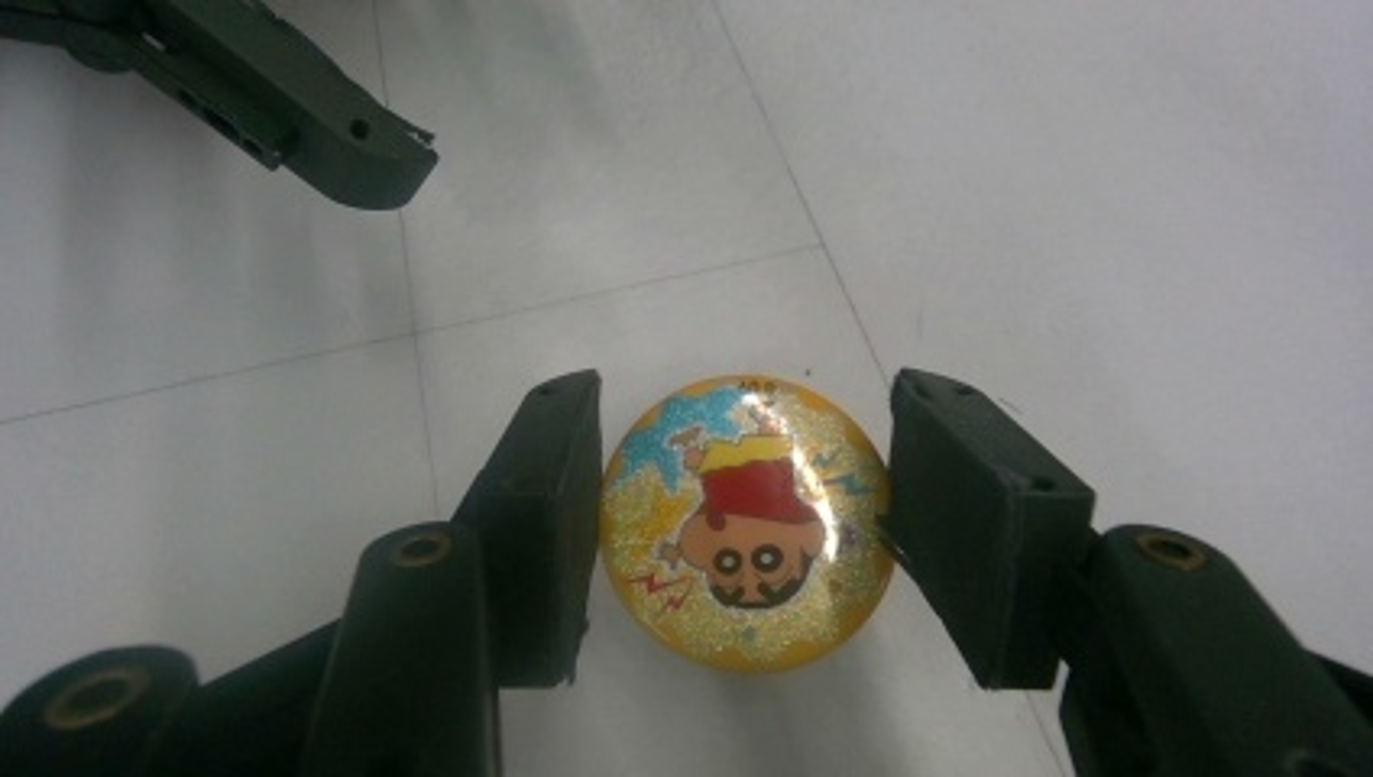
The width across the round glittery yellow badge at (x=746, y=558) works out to 3.4 centimeters.
